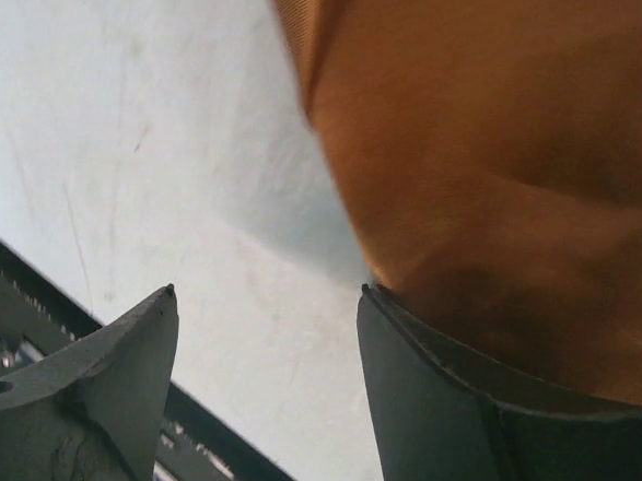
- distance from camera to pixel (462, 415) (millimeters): 74
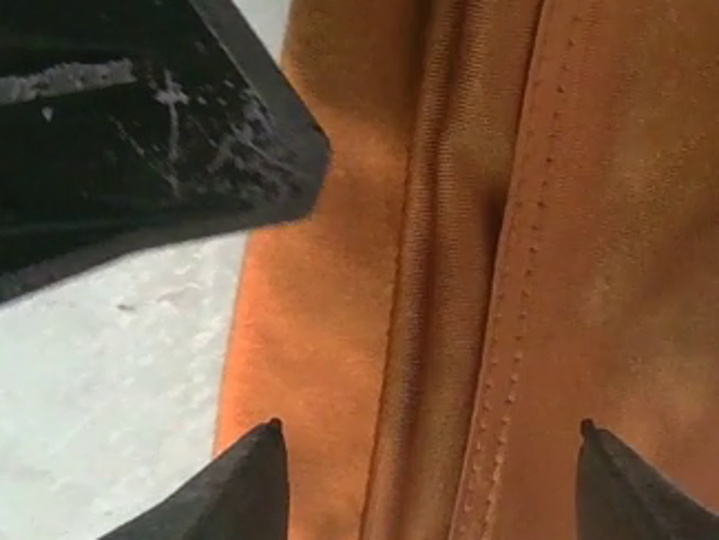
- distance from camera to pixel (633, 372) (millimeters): 159
